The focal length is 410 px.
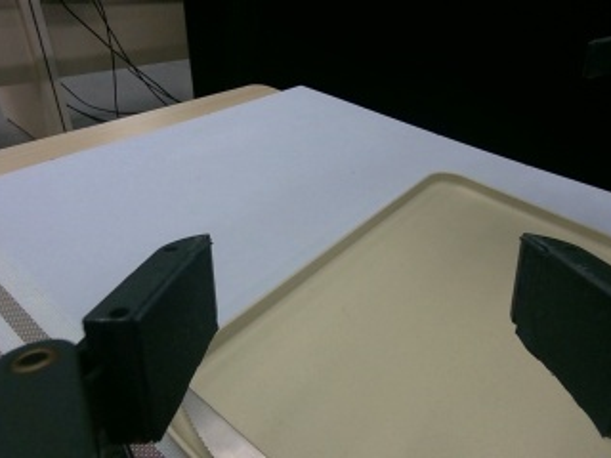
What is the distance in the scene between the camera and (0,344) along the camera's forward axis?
0.248m

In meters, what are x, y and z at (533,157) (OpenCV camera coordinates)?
(0.430, -0.135, 0.750)

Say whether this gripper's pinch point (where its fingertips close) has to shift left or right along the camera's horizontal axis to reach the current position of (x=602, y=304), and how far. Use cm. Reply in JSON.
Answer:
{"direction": "right", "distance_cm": 3.3}

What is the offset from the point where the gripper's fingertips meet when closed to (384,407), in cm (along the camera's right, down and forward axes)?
(2.8, 9.6, 12.2)

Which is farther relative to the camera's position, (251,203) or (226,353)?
(251,203)

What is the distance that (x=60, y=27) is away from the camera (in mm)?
1458

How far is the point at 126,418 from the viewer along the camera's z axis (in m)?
0.069

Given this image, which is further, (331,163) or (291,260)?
(331,163)

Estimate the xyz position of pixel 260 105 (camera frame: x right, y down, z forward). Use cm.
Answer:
(-6.5, -18.3, 61.7)

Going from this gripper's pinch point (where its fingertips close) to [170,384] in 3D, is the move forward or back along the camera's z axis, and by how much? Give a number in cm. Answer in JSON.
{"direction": "back", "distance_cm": 3.5}

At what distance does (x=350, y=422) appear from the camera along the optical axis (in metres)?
0.225

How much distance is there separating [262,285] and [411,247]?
13.8 centimetres

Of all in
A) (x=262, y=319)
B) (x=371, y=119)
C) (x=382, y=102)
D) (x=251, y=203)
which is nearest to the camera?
(x=262, y=319)

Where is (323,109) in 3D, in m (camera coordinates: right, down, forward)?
(0.029, -0.183, 0.632)

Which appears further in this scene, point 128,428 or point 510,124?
point 510,124

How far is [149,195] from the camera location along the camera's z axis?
1.278 feet

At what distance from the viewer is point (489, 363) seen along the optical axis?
264 millimetres

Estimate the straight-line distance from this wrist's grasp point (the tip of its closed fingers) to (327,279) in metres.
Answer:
0.206

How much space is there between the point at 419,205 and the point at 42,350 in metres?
0.389

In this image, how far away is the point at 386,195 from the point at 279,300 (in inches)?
7.69

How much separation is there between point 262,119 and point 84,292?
1.167 ft

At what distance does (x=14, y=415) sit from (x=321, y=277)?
0.270m

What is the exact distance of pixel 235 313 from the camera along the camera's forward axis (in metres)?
0.283

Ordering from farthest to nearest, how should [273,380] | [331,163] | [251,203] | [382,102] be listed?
1. [382,102]
2. [331,163]
3. [251,203]
4. [273,380]

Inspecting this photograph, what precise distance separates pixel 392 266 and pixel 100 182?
0.281 m

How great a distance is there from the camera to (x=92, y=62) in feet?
5.235

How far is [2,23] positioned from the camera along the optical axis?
1.261m
